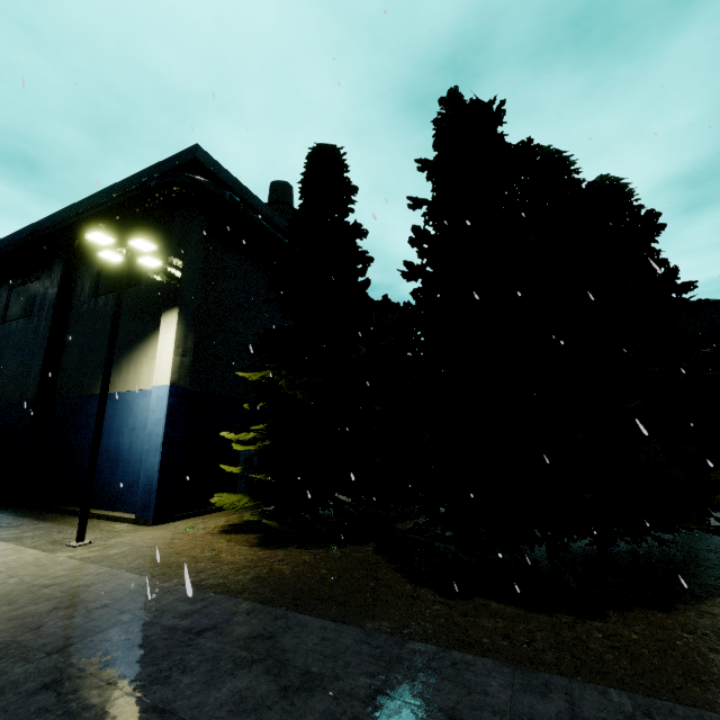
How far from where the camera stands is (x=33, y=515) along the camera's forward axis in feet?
49.5

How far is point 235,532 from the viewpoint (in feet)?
40.0

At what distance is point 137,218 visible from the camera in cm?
1869

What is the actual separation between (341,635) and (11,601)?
6.18 metres

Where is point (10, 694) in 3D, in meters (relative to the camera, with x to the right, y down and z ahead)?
(-4.01, 3.84, 4.13)

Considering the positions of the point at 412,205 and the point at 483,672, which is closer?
the point at 483,672

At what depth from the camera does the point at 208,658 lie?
482 cm

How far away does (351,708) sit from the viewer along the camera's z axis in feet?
12.9

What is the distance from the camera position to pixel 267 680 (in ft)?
14.4

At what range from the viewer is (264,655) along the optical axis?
193 inches

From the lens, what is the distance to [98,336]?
18.0 metres

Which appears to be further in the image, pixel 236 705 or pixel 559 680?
pixel 559 680

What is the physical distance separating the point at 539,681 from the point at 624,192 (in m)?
16.8

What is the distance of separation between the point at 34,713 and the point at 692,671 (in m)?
7.99

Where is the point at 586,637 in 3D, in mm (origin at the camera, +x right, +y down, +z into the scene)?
(3557, 4351, 5648)

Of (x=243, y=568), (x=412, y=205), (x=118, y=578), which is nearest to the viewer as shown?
(x=118, y=578)

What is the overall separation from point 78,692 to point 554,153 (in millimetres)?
16404

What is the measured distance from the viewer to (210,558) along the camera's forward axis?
946cm

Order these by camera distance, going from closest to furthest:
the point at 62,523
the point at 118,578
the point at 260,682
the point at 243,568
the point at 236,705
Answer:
the point at 236,705, the point at 260,682, the point at 118,578, the point at 243,568, the point at 62,523

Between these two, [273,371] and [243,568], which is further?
[273,371]

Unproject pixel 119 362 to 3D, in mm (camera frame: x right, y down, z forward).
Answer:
(-11228, 131, 16828)

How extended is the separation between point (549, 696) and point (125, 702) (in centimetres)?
477

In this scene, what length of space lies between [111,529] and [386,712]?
12970mm
